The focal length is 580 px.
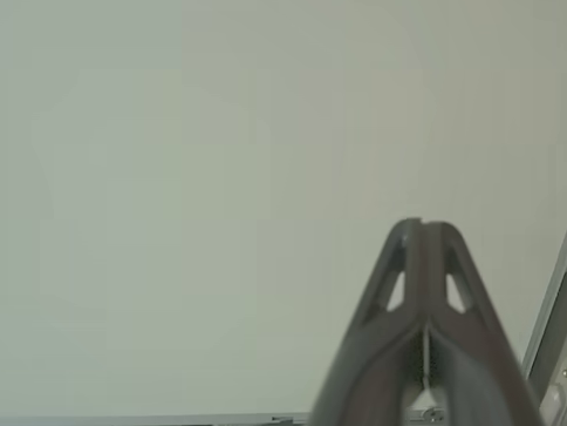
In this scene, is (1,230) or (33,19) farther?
(1,230)

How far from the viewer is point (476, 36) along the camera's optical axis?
25.65 inches

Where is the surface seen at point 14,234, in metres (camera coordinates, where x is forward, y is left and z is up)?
(0.820, 0.337, -0.026)

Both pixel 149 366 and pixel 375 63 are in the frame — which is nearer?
pixel 375 63

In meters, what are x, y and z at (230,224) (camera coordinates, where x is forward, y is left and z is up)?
(0.802, 0.067, -0.015)

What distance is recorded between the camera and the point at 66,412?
1.01 metres

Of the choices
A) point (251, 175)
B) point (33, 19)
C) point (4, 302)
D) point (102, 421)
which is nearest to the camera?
point (33, 19)

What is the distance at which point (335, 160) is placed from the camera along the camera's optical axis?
29.41 inches

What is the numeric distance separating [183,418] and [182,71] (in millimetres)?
565

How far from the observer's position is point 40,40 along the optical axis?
0.68 m

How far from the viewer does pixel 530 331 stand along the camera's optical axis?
0.90 m

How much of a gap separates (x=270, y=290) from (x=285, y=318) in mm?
59

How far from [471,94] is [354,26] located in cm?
16.9

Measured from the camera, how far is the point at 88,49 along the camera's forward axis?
0.68 meters

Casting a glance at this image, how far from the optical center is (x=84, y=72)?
0.70 meters

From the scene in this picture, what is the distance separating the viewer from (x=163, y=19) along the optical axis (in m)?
0.67

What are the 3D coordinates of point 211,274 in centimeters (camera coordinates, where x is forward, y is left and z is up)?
(84.6, 9.6, -8.4)

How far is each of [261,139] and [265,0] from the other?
16.9 centimetres

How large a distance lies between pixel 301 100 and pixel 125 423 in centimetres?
62.0

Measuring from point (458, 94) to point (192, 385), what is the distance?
2.014 feet

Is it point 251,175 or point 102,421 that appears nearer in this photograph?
point 251,175

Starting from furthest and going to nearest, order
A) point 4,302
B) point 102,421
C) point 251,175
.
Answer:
point 102,421, point 4,302, point 251,175

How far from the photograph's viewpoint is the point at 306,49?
67.4 centimetres
